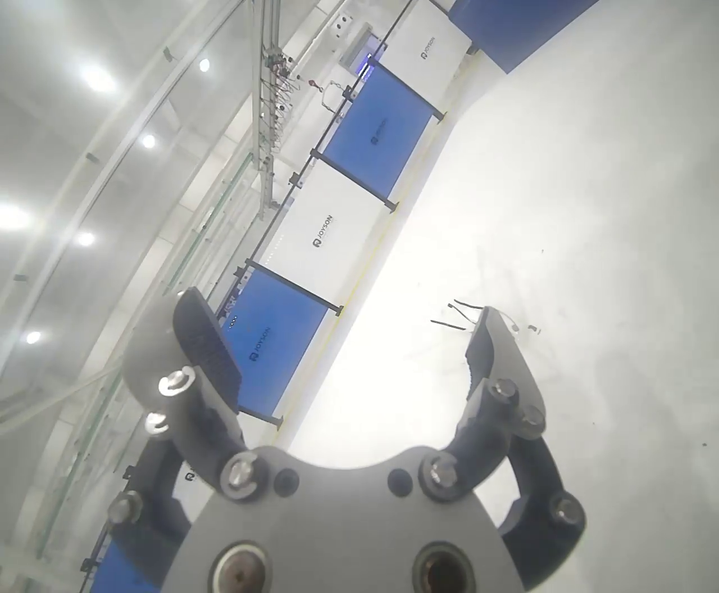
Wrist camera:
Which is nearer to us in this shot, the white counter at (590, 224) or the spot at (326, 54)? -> The white counter at (590, 224) is closer.
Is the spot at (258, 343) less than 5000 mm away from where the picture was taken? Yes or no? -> yes
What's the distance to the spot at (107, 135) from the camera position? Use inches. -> 129.3 in.
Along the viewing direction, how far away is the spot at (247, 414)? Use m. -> The depth is 2.940 m.
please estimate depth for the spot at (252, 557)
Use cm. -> 5.1 cm, roughly.
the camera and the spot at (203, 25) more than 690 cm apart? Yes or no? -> no
